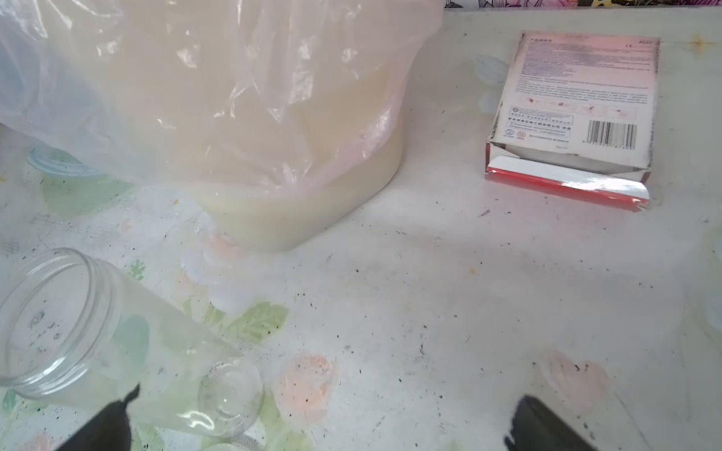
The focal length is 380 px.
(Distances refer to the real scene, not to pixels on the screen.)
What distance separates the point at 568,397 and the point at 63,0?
0.316 meters

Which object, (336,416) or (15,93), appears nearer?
(15,93)

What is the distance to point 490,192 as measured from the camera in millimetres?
334

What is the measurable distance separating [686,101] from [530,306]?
22.4cm

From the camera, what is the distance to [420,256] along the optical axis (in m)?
0.316

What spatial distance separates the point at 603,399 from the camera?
0.843ft

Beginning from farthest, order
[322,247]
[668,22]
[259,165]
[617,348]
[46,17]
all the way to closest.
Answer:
[668,22]
[322,247]
[617,348]
[259,165]
[46,17]

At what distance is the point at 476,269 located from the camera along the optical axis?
30.5 cm

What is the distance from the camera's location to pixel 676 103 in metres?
0.349

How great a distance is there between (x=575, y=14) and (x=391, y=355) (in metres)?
0.387

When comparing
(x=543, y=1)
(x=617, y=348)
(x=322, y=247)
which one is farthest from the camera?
(x=543, y=1)

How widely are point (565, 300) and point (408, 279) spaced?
0.349 ft

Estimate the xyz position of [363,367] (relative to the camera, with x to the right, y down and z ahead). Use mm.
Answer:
(0, 94, 282)

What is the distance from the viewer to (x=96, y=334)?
0.138 meters

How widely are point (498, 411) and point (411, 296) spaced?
8.7 centimetres

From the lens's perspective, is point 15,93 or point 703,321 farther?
point 703,321

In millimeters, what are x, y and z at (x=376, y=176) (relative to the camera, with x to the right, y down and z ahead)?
(11, -39, 319)

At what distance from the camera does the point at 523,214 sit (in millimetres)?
321

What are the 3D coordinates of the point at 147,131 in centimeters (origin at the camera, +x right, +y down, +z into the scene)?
(-9.0, -3.7, 14.9)

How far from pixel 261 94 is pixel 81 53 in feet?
0.215

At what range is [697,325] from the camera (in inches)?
10.61

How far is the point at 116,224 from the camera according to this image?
1.245 feet
